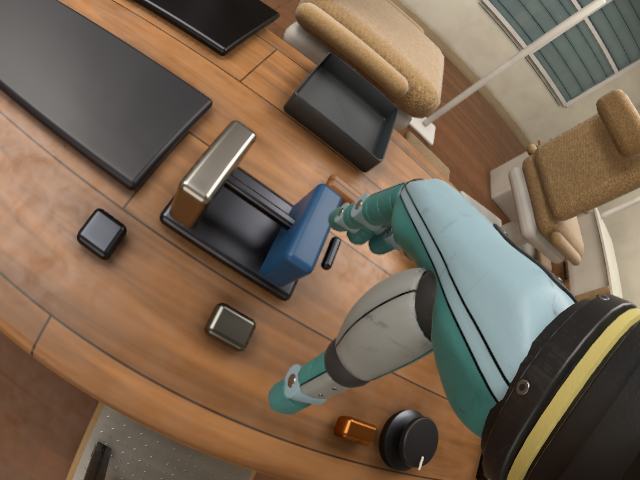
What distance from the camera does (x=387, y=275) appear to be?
19.94 inches

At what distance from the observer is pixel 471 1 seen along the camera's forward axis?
3.050 meters

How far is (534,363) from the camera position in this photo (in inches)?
2.17

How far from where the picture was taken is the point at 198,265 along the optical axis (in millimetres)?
354

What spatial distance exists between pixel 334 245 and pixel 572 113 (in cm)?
513.0

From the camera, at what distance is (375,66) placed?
1027mm

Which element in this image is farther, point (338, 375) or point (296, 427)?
point (296, 427)

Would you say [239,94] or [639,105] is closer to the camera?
[239,94]

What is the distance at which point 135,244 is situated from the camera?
1.054 feet

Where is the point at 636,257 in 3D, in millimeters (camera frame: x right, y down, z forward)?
(3269, 181, 2336)

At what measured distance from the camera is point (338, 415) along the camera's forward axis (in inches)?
15.03

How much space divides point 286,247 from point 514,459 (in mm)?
285

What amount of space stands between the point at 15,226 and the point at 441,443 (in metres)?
0.662

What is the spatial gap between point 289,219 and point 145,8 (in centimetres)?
46.5

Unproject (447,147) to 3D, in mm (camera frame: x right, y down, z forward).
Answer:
(1113, -807, 2689)

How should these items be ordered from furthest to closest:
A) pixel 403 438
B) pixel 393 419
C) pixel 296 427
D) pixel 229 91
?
pixel 229 91 > pixel 393 419 > pixel 403 438 > pixel 296 427

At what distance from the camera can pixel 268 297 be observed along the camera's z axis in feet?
1.274

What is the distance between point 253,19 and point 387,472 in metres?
0.787

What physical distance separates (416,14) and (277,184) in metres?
4.321

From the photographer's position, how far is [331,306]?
1.418ft

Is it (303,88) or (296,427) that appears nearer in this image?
(296,427)

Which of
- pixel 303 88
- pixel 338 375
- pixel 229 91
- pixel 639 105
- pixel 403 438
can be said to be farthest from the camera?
pixel 639 105

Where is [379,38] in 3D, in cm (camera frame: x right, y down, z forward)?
(22.0, -74.6, 106.6)
